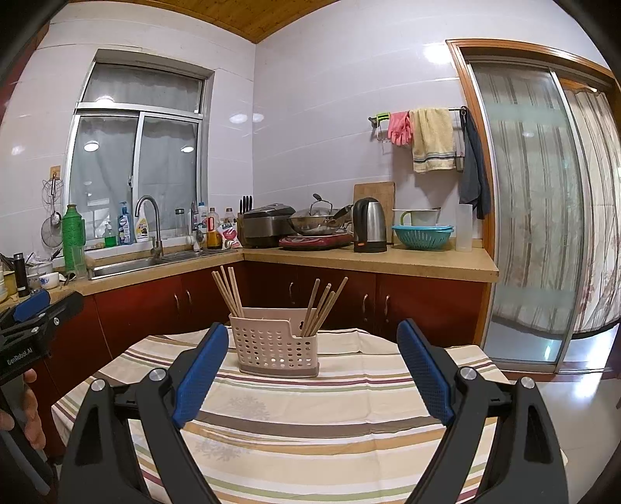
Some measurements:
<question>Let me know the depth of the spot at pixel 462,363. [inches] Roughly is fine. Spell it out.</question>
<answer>eighteen inches</answer>
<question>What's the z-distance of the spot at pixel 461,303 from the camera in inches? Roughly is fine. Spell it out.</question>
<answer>twenty-five inches</answer>
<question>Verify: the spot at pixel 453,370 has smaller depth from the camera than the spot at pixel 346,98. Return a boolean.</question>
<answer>true</answer>
